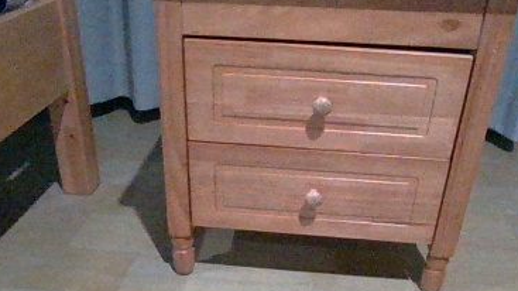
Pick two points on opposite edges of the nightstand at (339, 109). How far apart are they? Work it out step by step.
Actual size ≈ 43.9 cm
Endpoints: (161, 96), (487, 121)
Size in pixels = √((487 - 161)² + (121 - 96)²) = 327 px
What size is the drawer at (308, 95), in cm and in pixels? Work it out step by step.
Actual size ≈ 36.6 cm
Endpoints: (186, 87), (460, 107)
Size in pixels = √((460 - 186)² + (107 - 87)²) = 275 px
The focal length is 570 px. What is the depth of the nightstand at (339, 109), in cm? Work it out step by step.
Depth = focal length × actual size / size in pixels = 570 × 43.9 / 327 = 76.5 cm
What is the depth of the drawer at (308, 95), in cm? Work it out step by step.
Depth = focal length × actual size / size in pixels = 570 × 36.6 / 275 = 75.9 cm
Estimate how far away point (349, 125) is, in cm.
77.0
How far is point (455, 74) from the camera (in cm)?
72.1
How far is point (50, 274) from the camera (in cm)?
92.2
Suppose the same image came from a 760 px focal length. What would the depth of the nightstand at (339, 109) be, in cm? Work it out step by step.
Depth = focal length × actual size / size in pixels = 760 × 43.9 / 327 = 102.0 cm
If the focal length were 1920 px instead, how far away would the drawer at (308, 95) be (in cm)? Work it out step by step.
Depth = focal length × actual size / size in pixels = 1920 × 36.6 / 275 = 255.5 cm
